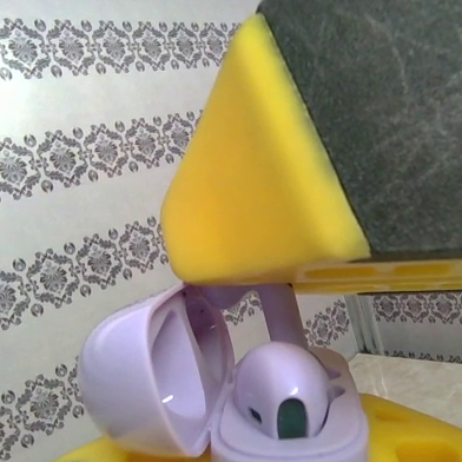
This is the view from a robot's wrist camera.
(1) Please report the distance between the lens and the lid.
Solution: Close to 6.3cm.
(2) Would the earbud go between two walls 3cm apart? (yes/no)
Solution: Yes
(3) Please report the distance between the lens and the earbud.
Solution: 6.3cm or so.
